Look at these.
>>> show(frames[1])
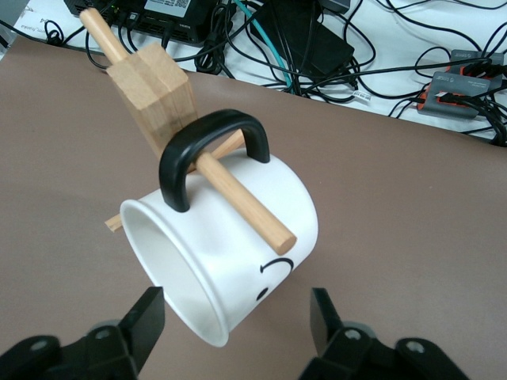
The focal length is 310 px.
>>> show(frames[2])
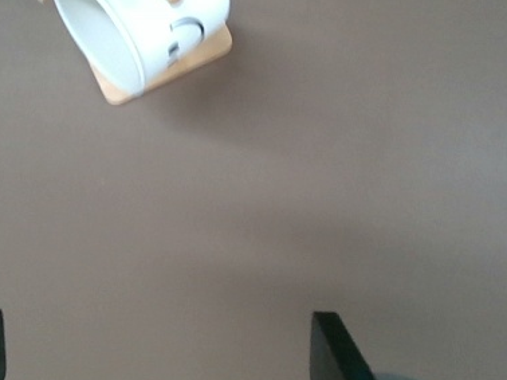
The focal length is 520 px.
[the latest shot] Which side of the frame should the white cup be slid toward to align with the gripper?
right
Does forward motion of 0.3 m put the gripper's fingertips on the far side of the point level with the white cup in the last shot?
yes
